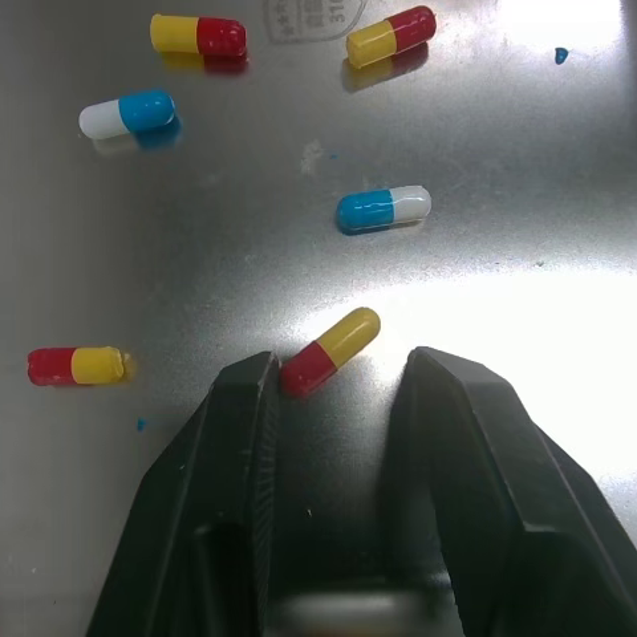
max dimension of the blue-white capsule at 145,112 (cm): 2.1
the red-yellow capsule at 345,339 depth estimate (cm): 9.9
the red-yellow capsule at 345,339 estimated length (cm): 2.3
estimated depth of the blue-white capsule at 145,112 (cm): 11.0
